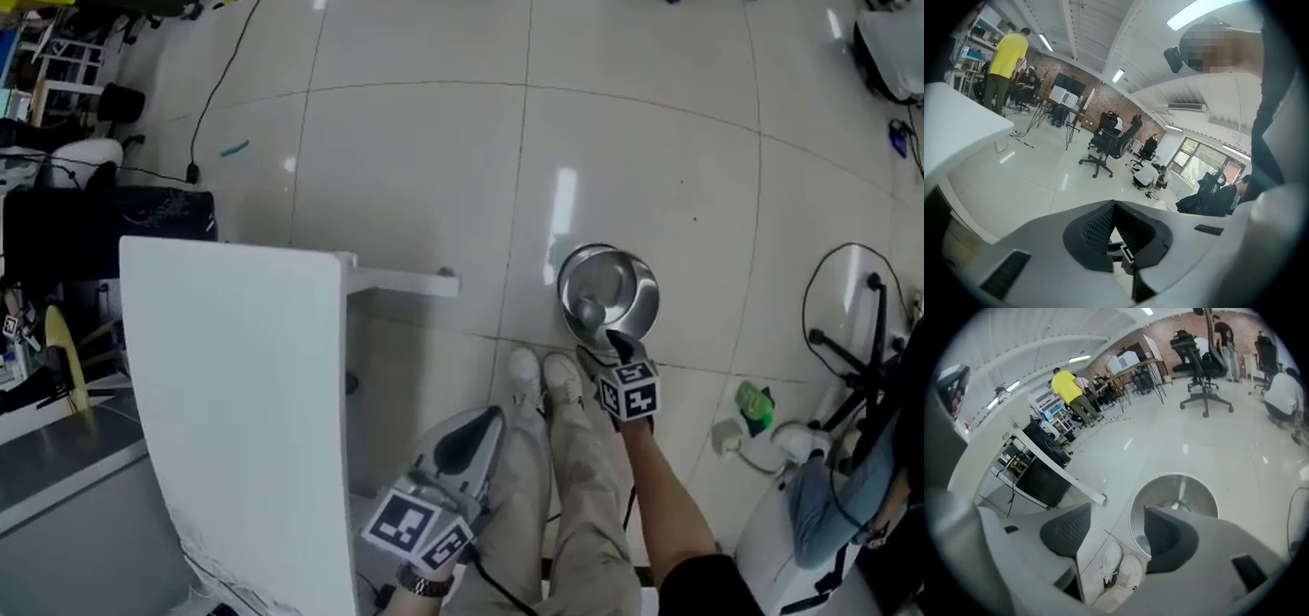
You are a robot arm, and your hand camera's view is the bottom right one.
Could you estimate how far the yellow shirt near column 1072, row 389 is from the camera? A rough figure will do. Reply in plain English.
The distance from the camera to the yellow shirt near column 1072, row 389 comes out to 165 centimetres.
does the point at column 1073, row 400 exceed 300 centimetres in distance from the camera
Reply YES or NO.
NO
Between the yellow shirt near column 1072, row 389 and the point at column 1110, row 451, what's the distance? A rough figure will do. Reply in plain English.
The estimated distance from the point at column 1110, row 451 to the yellow shirt near column 1072, row 389 is 190 centimetres.
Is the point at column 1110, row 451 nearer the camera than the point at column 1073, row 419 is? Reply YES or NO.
YES
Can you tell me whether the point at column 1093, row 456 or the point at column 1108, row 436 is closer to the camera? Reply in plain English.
The point at column 1093, row 456 and the point at column 1108, row 436 differ in depth, and the closer of them is the point at column 1093, row 456.
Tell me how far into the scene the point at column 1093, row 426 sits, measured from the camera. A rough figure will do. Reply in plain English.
The point at column 1093, row 426 is at a depth of 233 centimetres.
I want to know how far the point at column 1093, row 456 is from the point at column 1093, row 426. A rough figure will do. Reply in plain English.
A straight line from the point at column 1093, row 456 to the point at column 1093, row 426 would be 147 centimetres long.
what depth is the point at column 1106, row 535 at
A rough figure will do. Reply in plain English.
The distance between the lens and the point at column 1106, row 535 is 47 centimetres.
